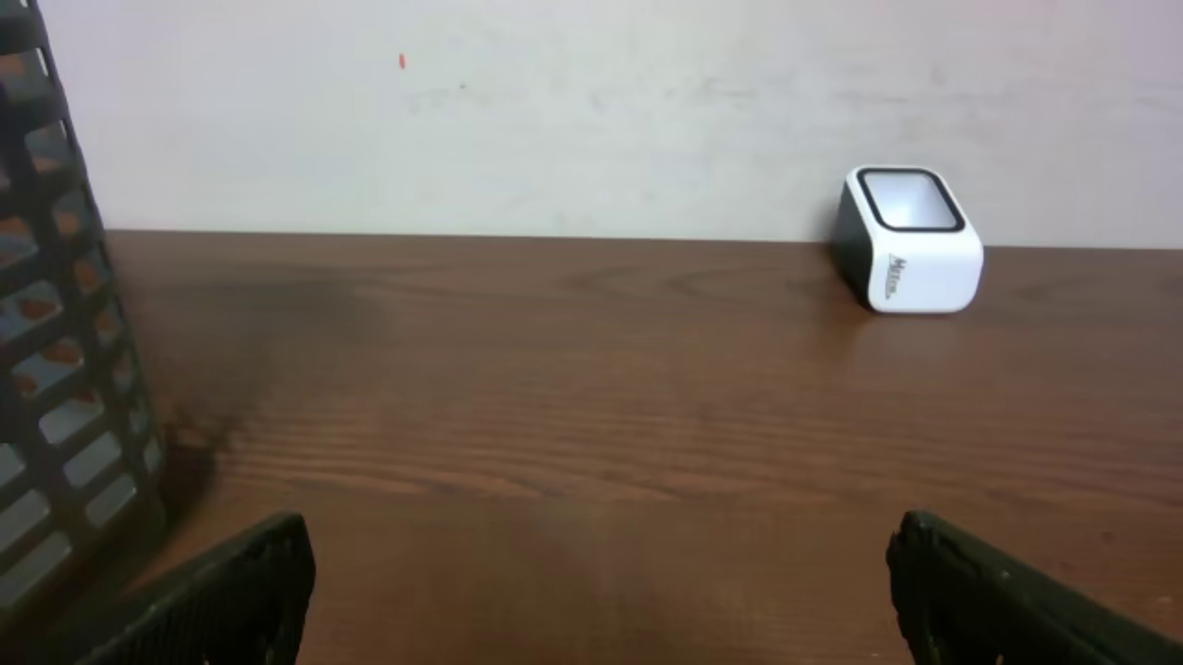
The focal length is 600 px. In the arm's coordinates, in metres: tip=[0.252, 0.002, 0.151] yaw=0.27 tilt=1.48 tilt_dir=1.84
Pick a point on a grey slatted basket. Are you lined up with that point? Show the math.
Grey slatted basket: at (80, 442)
Spot straight below the gripper: below the image
Gap right in the image ≈ -0.197 m
Gap up in the image ≈ 0.110 m
Image right, in the arm's axes = (cos(yaw), sin(yaw)) = (cos(0.27), sin(0.27)) = (0.964, 0.267)
Image up, in the arm's axes = (-sin(yaw), cos(yaw)) = (-0.267, 0.964)
Move = gap right × image right + gap up × image up = -0.197 × (0.964, 0.267) + 0.110 × (-0.267, 0.964) = (-0.219, 0.053) m
Goal = tip + move = (0.252, 0.002) + (-0.219, 0.053) = (0.033, 0.055) m
Length of the move = √((-0.219)² + 0.053²) = 0.225 m
Lined up (within 0.02 m)? 0.225 ≥ 0.02, so no
